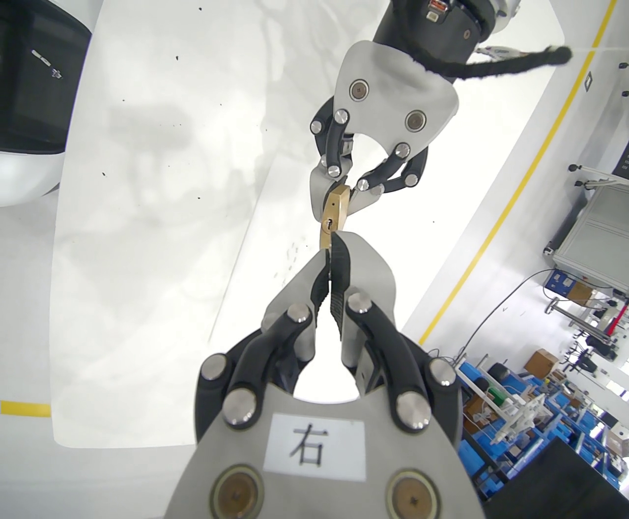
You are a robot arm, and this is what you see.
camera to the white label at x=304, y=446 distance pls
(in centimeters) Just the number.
6

